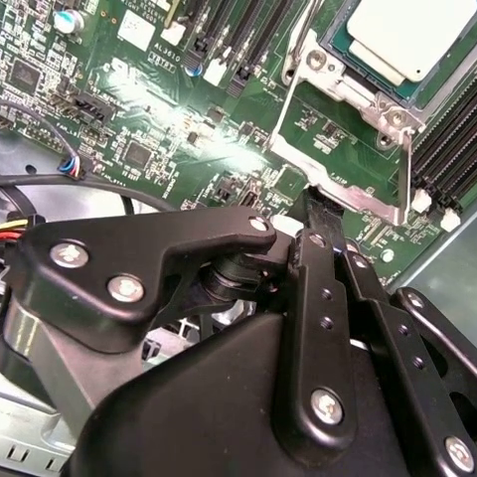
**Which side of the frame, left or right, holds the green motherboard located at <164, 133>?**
left

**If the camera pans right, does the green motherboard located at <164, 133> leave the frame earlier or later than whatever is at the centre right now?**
earlier

